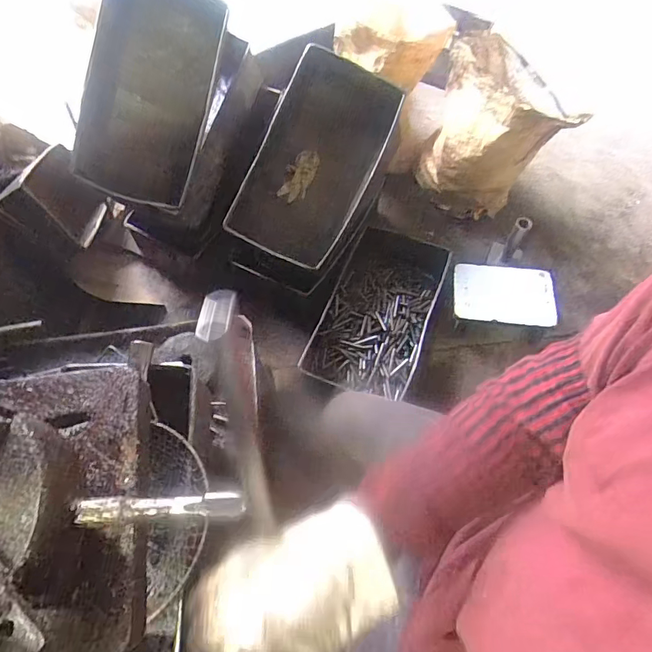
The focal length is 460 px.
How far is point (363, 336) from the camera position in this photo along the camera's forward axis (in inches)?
60.21

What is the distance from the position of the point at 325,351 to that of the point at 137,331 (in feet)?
1.985

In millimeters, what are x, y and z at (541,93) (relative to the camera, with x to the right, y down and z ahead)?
(645, -696, 1389)

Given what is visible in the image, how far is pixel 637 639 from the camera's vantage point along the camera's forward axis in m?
0.229

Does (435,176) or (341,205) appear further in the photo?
(435,176)

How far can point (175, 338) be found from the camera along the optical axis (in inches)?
43.54

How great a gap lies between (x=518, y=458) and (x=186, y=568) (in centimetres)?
49.5

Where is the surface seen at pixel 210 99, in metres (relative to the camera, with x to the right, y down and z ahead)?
(-0.405, -0.798, 1.613)

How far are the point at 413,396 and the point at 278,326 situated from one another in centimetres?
51.5

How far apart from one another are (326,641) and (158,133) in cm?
167.6

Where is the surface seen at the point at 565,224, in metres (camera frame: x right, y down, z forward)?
(0.979, -0.415, 1.900)

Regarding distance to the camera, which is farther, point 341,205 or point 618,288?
point 618,288

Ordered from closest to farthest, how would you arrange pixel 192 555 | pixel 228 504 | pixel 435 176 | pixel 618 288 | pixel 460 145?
pixel 228 504, pixel 192 555, pixel 460 145, pixel 435 176, pixel 618 288

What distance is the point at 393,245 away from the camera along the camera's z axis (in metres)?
1.638

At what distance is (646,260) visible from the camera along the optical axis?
2059 millimetres

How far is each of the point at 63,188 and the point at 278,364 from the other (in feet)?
3.039

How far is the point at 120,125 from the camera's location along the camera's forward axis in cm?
156.0

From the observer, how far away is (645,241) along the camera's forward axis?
6.602ft

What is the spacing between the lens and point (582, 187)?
1.964 metres

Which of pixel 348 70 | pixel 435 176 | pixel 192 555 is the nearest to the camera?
pixel 192 555

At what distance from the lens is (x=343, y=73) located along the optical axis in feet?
4.489

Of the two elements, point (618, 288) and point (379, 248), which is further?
point (618, 288)

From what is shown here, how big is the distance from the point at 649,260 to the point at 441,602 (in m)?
2.134
